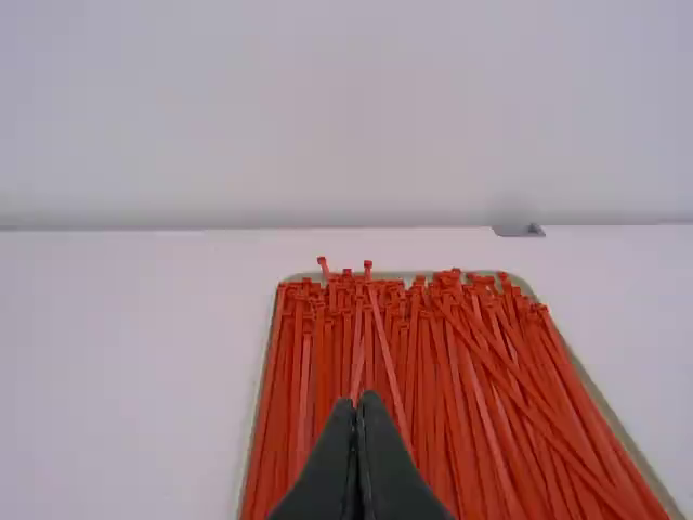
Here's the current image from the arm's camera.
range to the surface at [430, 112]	20.6 inches
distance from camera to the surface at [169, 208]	22.3 inches
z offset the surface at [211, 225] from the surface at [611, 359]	8.5 inches
